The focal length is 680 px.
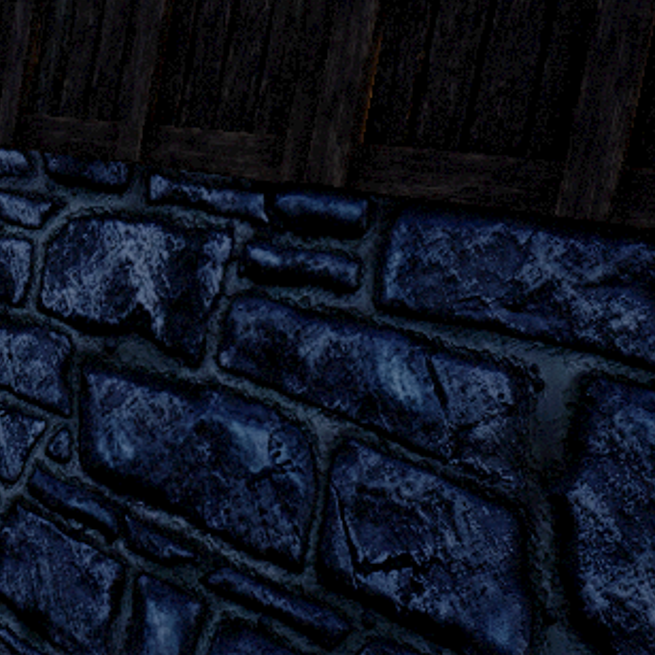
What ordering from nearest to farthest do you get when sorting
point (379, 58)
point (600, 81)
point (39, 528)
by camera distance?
point (600, 81), point (379, 58), point (39, 528)

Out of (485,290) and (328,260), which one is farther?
(328,260)

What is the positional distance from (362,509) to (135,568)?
1227mm

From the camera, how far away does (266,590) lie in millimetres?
2649

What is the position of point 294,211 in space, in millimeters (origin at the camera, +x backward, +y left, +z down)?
(-2630, 112, -444)

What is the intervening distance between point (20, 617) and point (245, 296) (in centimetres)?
207

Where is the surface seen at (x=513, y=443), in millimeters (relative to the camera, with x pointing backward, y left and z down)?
(-2082, -590, 363)

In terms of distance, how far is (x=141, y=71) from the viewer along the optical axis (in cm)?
303

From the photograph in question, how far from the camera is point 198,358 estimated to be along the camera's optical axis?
114 inches

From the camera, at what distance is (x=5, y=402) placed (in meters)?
3.69

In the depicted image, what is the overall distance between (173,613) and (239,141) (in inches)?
76.6

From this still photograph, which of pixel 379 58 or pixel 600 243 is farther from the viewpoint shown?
pixel 379 58

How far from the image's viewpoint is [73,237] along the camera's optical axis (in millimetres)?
3415

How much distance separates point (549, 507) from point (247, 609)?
1.31m

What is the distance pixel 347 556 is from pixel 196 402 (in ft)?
2.99

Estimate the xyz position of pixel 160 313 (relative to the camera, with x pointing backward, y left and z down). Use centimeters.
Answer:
(-304, 70, -6)

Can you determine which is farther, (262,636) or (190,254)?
(190,254)

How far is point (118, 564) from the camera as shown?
10.3 ft

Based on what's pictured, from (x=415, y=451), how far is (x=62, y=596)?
6.66 ft

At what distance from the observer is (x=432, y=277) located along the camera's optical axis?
2269 millimetres

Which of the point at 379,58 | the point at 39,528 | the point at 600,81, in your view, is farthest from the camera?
the point at 39,528

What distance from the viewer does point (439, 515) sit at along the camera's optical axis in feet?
7.31

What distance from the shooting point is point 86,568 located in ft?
10.7
